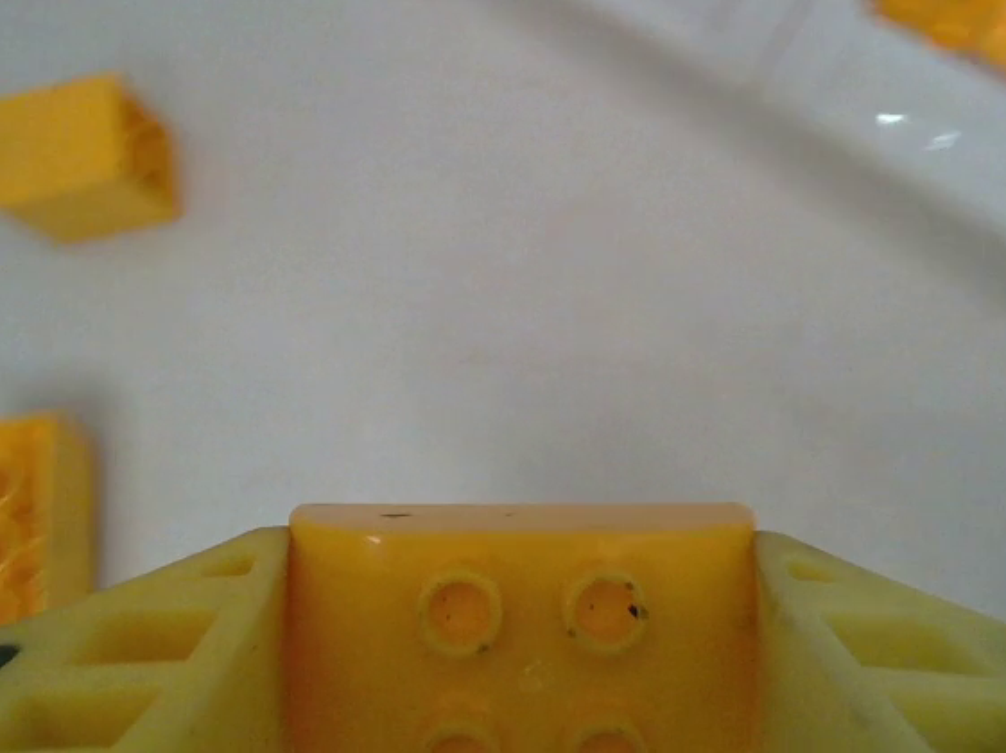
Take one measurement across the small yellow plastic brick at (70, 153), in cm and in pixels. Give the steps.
Physical size: about 4.2 cm
Endpoints: (55, 87), (90, 237)
Apparent size = sqrt((90 - 55)^2 + (237 - 87)^2) = 154 px
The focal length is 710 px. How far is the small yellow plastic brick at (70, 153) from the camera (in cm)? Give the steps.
Distance from the camera = focal length * physical size / apparent size = 710 * 4.2 / 154 = 19.4 cm
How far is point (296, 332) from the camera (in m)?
0.202
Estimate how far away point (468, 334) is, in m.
0.200
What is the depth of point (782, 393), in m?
0.193
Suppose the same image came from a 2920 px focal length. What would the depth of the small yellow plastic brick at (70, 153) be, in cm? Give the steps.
Distance from the camera = focal length * physical size / apparent size = 2920 * 4.2 / 154 = 79.6 cm
